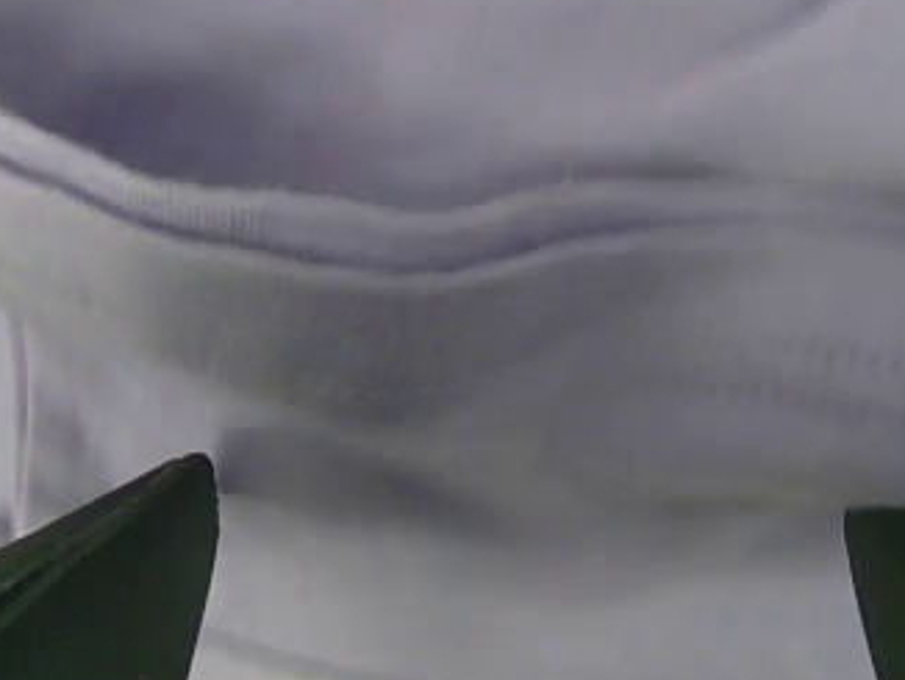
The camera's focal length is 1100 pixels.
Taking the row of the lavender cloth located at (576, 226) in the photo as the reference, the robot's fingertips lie below it.
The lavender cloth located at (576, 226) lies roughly 3.7cm from the fingertips.
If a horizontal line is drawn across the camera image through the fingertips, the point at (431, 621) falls below it.
